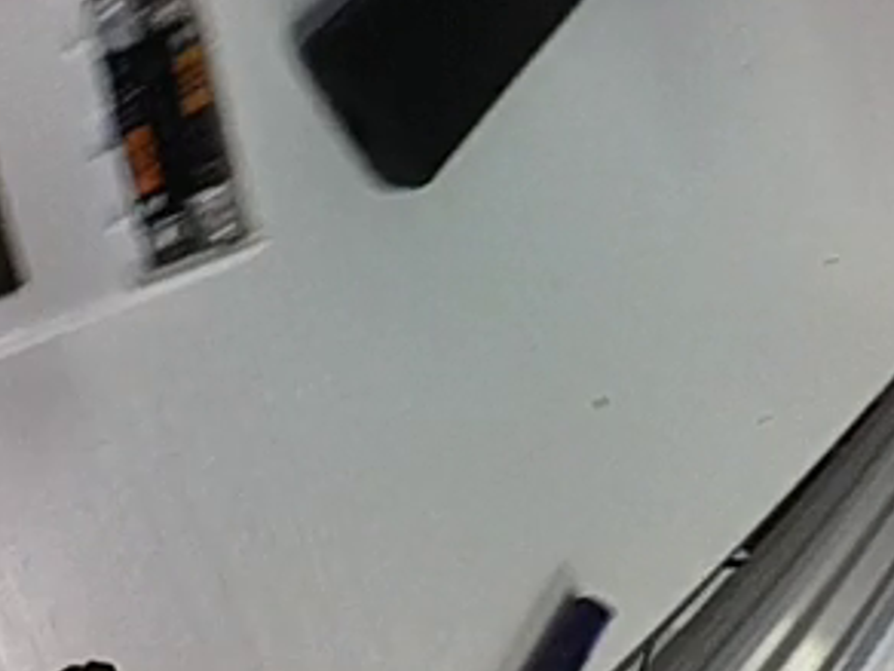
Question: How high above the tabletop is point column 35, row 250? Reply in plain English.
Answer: Its height is 18mm.

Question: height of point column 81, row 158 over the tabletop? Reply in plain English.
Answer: It's 17mm up.

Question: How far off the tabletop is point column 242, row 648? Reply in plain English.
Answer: Its height is 0mm.

